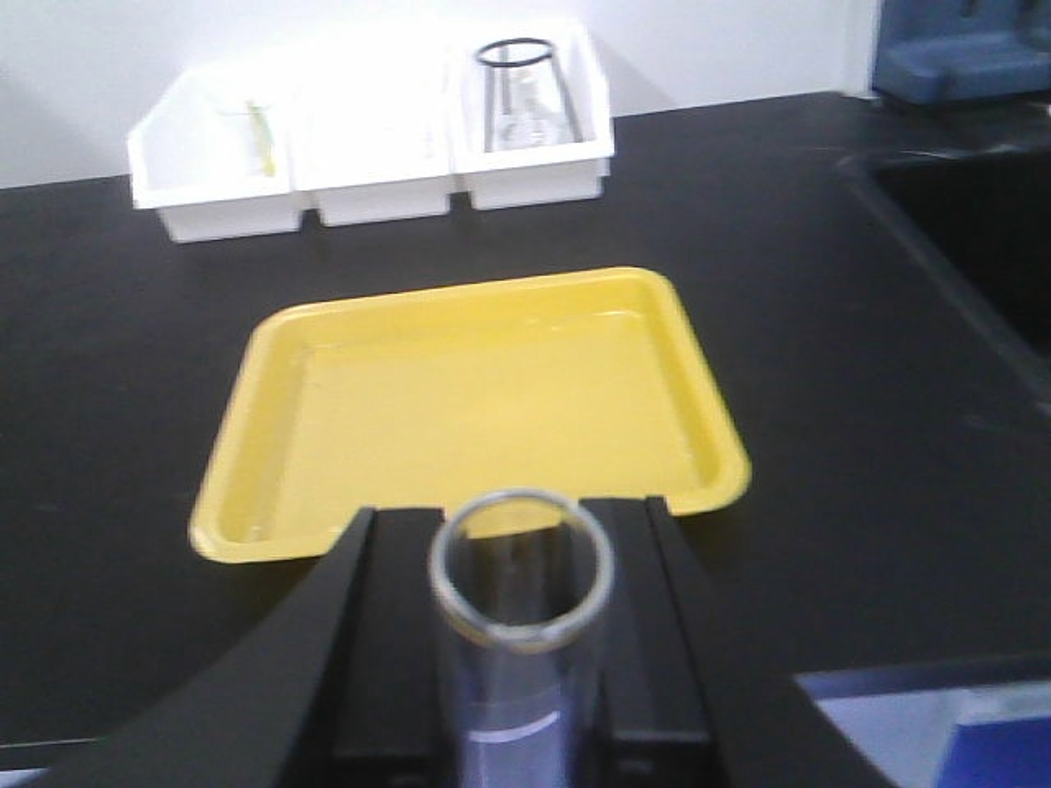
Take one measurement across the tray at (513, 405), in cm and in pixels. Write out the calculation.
True span ≈ 33.7 cm
Edge pixels: (218, 439), (714, 383)
Span in pixels = √((714 − 218)² + (439 − 383)²) = 499 px
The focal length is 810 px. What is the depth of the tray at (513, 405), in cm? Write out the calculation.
Distance from the camera = focal length × true span / span in pixels = 810 × 33.7 / 499 = 54.7 cm
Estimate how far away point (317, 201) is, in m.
0.858
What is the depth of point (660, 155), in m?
0.896
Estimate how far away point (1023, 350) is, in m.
0.575
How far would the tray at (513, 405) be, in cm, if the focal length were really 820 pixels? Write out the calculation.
Distance from the camera = focal length × true span / span in pixels = 820 × 33.7 / 499 = 55.4 cm
